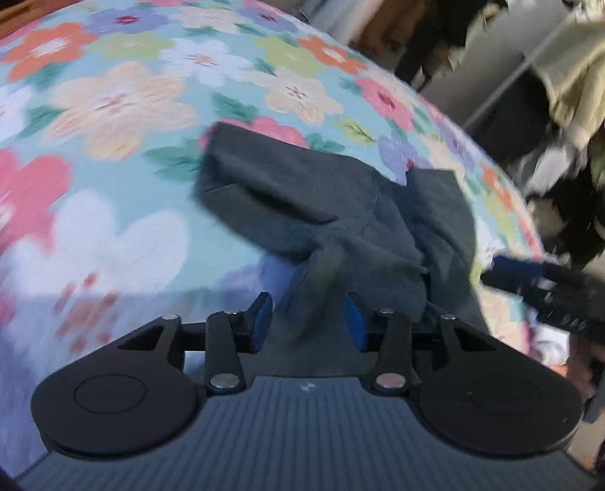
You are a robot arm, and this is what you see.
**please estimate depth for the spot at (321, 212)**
The spot at (321, 212) sits about 9.8 inches away.

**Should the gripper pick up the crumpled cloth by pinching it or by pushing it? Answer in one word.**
Pinching

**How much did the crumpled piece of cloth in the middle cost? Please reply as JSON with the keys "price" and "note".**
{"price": null, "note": "The photo can't show what the cloth cost."}

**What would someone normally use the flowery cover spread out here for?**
It is normally used to cover a bed, keeping it neat and cosy.

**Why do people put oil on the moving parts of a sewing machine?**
Oil reduces friction and wear, so the parts move smoothly.

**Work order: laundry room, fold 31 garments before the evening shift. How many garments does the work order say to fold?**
The work order says to fold 31 garments.

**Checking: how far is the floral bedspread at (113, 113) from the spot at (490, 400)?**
Just about 12.9 inches.

